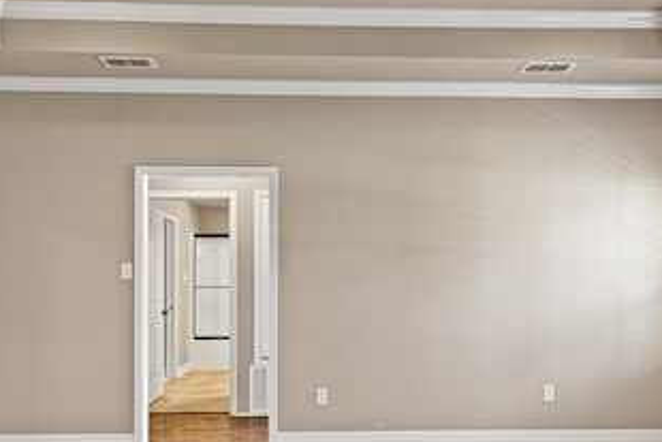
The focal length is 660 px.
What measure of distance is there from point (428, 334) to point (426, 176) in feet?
3.86

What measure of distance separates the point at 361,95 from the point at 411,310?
1633mm

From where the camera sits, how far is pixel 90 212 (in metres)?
4.87

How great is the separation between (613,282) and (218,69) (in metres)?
3.27

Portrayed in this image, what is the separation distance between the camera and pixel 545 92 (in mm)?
4993

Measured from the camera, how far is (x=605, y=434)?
482 centimetres

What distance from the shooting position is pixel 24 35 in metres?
4.30

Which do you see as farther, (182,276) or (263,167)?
(182,276)

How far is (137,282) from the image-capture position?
4843mm

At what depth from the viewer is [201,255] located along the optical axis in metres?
9.46

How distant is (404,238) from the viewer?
493 cm

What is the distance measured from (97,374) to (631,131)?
4357 millimetres

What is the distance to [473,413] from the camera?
4812mm

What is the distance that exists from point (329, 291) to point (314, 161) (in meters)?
0.97

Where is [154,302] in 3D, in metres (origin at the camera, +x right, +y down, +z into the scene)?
(-1.86, 0.88, 6.94)

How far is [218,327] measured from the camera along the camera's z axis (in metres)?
9.50

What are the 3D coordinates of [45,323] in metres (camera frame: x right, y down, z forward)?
(-2.07, 0.76, 4.76)

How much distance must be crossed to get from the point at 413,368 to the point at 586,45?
2.50 meters

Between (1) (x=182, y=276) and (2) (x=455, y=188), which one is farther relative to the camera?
(1) (x=182, y=276)

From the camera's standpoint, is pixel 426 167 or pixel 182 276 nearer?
pixel 426 167

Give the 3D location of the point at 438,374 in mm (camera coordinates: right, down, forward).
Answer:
(805, 1158, 4832)
